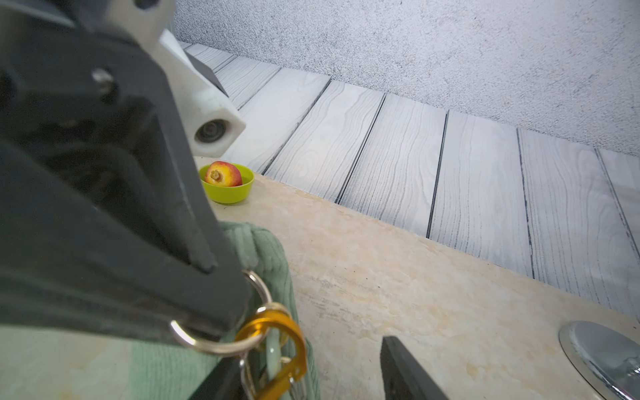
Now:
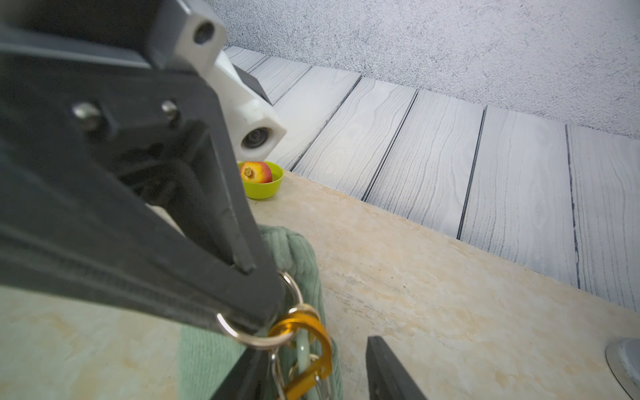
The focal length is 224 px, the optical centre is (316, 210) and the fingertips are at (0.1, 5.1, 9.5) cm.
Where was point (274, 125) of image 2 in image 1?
[231, 117]
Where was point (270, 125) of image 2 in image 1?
[227, 117]
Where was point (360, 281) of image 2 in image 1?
[335, 284]
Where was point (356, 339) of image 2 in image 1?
[332, 345]
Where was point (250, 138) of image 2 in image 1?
[205, 130]
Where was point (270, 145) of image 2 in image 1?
[228, 140]
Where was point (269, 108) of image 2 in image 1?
[226, 100]
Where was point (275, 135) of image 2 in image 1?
[233, 129]
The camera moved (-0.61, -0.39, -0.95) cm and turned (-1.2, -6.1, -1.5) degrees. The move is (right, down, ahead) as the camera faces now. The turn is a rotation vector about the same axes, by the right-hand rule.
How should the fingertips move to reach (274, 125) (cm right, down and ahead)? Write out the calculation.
In image 1: (231, 117)
Lens distortion: small
Without the rotation = (231, 117) rotated by (1.2, 6.1, 1.5) degrees = (259, 113)
Disparity in x = 259 − 274 = -15 px
Pixels from centre = 259 − 316 = -57 px
Depth = (focal length × move right − pixels from centre × move ahead) ÷ disparity = (224 × (-0.61) − (-57) × (-0.95)) ÷ (-15) = (-136.64 − 54.15) ÷ (-15) = -190.79 ÷ (-15) = 12.7 cm
Right of the camera ≈ -2.4 cm
Down from the camera ≈ -4.5 cm
Offset = (right, down, depth) − fingertips = (-2.4, -4.5, 12.7) − (0.1, 5.1, 9.5) = (-2.5, -9.6, 3.2) cm
Between the fingers? no
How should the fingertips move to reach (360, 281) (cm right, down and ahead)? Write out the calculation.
In image 1: (335, 284)
Lens distortion: small
Without the rotation = (335, 284) rotated by (1.2, 6.1, 1.5) degrees = (357, 281)
Disparity in x = 357 − 360 = -3 px, too small to triangulate
Depth ≈ 34.9 cm
Right of the camera ≈ 6.8 cm
Down from the camera ≈ 10.2 cm
Offset = (right, down, depth) − fingertips = (6.8, 10.2, 34.9) − (0.1, 5.1, 9.5) = (6.7, 5.1, 25.4) cm
Between the fingers? no
